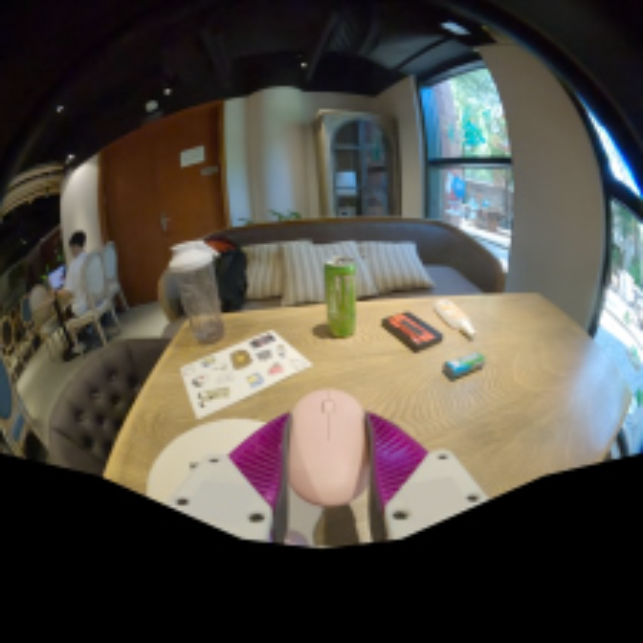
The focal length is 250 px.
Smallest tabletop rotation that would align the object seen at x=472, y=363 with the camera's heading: 84 deg
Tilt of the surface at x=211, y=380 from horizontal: 1 deg
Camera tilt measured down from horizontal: 29 deg
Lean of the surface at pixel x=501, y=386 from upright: 90 deg
